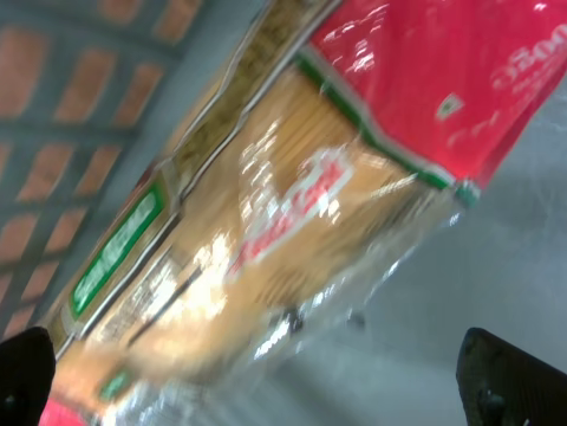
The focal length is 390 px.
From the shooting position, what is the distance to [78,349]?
14.9cm

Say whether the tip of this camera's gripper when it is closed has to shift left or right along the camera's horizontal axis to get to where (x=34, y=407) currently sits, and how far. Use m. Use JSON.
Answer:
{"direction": "left", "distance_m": 0.045}

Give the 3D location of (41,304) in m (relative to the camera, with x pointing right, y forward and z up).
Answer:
(-0.127, 0.190, -0.048)

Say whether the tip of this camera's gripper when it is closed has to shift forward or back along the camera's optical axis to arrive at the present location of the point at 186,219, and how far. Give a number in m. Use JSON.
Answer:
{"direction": "forward", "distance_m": 0.020}

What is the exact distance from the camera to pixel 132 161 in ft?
0.529

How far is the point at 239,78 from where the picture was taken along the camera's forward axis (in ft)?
0.338

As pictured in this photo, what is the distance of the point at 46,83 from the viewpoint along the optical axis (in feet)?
0.350

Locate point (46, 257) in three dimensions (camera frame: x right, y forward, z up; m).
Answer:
(-0.109, 0.167, -0.020)

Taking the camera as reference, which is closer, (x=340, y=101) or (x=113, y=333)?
(x=340, y=101)

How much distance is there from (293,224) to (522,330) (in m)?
0.090

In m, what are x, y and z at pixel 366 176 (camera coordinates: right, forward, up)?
(0.021, 0.103, 0.009)

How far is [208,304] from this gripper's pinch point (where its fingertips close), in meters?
0.038

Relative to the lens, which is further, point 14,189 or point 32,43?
point 14,189

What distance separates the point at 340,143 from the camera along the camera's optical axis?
9.9 cm

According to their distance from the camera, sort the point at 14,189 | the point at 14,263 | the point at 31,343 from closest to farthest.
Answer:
the point at 31,343
the point at 14,189
the point at 14,263

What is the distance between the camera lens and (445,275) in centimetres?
14.1

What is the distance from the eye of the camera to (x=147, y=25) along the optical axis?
11.9 cm

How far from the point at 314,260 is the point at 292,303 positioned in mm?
26

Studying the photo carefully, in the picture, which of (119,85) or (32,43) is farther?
(119,85)

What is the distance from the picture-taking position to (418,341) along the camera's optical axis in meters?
0.149

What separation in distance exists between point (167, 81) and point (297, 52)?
7.1 cm

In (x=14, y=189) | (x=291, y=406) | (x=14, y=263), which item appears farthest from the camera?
(x=291, y=406)

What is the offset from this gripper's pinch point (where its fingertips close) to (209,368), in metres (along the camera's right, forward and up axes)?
(-0.021, 0.059, -0.029)

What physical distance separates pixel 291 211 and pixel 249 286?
0.107 ft

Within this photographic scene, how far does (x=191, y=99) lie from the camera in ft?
0.491

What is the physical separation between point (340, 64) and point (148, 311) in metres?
0.103
